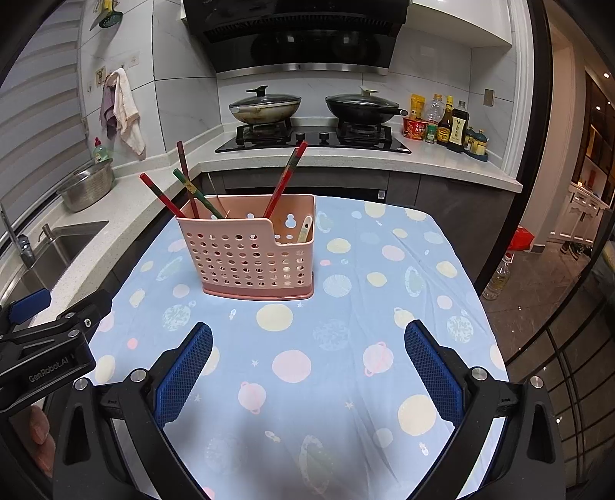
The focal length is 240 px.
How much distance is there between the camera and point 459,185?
2.452 feet

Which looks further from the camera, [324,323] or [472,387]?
[324,323]

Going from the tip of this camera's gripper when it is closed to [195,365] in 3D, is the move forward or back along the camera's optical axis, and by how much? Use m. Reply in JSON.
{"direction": "back", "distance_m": 0.044}

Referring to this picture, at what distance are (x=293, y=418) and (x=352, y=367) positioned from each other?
0.323 feet

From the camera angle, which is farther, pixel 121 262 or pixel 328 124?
pixel 328 124

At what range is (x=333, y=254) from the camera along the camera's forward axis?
444 millimetres

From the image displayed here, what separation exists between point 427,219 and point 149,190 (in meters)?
0.787

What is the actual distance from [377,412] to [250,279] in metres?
0.249

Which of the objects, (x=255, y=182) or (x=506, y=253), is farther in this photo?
(x=506, y=253)

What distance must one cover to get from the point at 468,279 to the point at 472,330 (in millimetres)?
121

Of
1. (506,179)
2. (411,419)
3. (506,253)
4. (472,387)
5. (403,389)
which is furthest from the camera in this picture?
(506,253)

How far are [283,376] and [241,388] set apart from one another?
0.056 metres

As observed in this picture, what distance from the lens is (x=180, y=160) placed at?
294 mm

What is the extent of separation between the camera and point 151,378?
0.201 ft

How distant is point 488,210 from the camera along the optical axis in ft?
2.618

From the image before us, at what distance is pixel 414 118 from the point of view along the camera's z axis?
3.368 feet

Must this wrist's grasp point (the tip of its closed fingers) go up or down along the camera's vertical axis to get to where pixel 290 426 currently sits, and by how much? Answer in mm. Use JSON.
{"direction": "down", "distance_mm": 153}

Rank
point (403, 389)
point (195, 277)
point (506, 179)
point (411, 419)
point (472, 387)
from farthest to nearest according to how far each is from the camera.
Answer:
point (506, 179) > point (195, 277) > point (403, 389) > point (411, 419) > point (472, 387)

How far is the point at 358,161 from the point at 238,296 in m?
0.591

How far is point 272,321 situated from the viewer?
33.2 centimetres

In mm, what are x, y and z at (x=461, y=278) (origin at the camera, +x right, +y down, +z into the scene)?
(295, 38, 391)

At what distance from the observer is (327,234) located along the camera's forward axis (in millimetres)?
492

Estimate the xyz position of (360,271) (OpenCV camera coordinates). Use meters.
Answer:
(0.090, 0.023, 0.407)

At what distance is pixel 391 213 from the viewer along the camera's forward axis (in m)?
0.539

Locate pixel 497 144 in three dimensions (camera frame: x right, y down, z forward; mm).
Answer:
(918, -555, 782)

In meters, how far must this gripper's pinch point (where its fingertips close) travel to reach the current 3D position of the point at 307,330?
0.203

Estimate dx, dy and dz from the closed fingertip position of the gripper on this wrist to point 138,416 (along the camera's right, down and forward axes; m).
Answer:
(-0.050, 0.009, -0.086)
